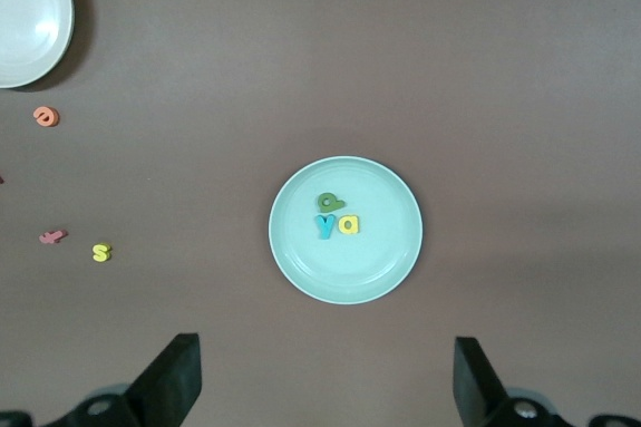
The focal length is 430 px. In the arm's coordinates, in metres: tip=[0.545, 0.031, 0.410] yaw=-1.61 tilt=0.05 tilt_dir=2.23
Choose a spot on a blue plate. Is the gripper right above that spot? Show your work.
Blue plate: at (346, 232)
Going straight down, the gripper lands at: (359, 188)
Error right in the picture ≈ -0.020 m
Error up in the picture ≈ -0.059 m
Picture right, in the arm's axes = (cos(yaw), sin(yaw)) = (cos(-1.61), sin(-1.61)) = (-0.039, -0.999)
Picture up, in the arm's axes = (-sin(yaw), cos(yaw)) = (0.999, -0.039)
Move = error right · picture right + error up · picture up = -0.020 · (-0.039, -0.999) + (-0.059) · (0.999, -0.039) = (-0.058, 0.022) m
New position = tip + move = (0.545, 0.031) + (-0.058, 0.022) = (0.487, 0.053) m
Length of the move = √((-0.058)² + 0.022²) = 0.062 m
Lined up (within 0.02 m)? 0.062 ≥ 0.02, so no
